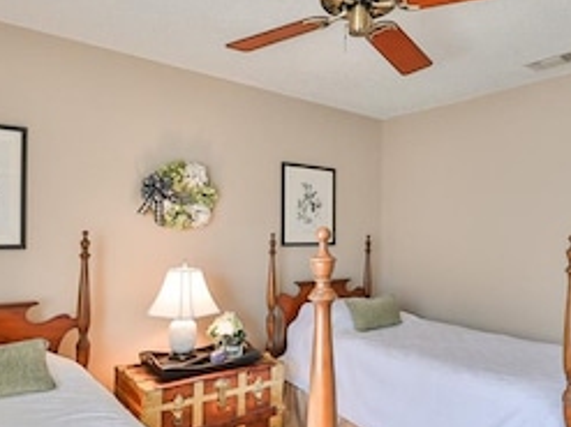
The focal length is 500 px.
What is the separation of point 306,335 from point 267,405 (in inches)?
21.4

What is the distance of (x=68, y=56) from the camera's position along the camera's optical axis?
9.69 feet

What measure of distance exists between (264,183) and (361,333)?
1288 millimetres

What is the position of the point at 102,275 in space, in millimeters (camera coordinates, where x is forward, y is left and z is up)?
(3014, 1044, -377)

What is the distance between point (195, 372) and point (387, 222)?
7.82 ft

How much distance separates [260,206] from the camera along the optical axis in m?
3.68

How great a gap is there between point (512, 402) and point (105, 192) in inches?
96.1

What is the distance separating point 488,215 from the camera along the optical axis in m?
3.68

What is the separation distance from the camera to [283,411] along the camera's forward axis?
10.1 ft

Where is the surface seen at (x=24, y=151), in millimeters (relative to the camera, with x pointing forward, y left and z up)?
(2766, 1353, 319)

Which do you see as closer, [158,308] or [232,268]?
[158,308]

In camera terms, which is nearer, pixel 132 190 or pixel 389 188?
pixel 132 190

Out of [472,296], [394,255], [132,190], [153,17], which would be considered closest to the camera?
[153,17]

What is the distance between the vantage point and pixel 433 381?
2.46 m

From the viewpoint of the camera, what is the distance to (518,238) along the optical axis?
348 centimetres

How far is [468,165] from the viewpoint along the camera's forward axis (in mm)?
3849

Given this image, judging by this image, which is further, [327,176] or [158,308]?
[327,176]

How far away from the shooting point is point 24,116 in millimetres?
2805

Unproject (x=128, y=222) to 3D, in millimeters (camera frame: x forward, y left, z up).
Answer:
(3113, 925, -67)

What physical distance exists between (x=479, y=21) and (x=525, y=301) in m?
1.97

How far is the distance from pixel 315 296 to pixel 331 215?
3111mm

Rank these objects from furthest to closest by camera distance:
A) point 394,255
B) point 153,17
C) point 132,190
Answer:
point 394,255 > point 132,190 > point 153,17

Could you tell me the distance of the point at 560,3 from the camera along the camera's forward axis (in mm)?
2309
